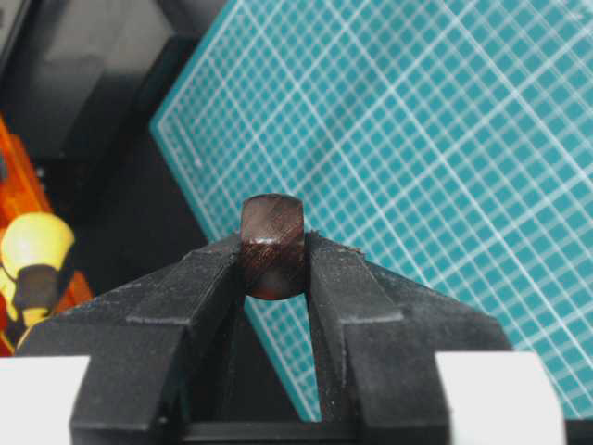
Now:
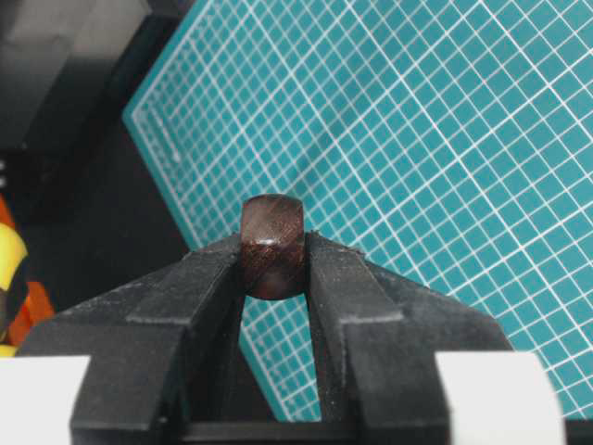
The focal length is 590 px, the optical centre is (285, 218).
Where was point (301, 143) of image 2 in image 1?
[307, 147]
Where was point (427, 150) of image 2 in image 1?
[416, 151]
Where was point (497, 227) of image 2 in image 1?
[477, 218]
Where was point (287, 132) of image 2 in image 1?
[295, 138]
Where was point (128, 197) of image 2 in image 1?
[155, 201]
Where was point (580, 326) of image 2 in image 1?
[550, 304]
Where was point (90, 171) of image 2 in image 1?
[121, 178]
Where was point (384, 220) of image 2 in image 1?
[381, 215]
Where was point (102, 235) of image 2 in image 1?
[132, 236]
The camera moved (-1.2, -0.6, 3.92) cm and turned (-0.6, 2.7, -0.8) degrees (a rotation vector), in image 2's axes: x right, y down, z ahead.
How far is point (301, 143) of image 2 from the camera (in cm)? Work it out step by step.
In image 1: (307, 147)
Lens distortion: small
With the camera's turn undone = (307, 147) rotated by (0.6, -2.7, 0.8) degrees = (280, 141)
Shift in x = 280 - 301 = -21 px
Pixels from centre = 280 - 285 = -5 px
Depth = (focal length × move right - pixels from centre × move ahead) / shift = (590 × (-1.2) - (-5) × 3.92) / (-21) = (-708 - (-19.6)) / (-21) = -688.4 / (-21) = 32.8 cm
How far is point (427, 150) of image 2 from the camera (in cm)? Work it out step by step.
In image 1: (416, 151)
Lens distortion: small
With the camera's turn undone = (416, 151) rotated by (0.6, -2.7, 0.8) degrees = (388, 147)
Shift in x = 388 - 427 = -39 px
Pixels from centre = 388 - 285 = 103 px
Depth = (focal length × move right - pixels from centre × move ahead) / shift = (590 × (-1.2) - 103 × 3.92) / (-39) = (-708 - 403.76) / (-39) = -1111.76 / (-39) = 28.5 cm
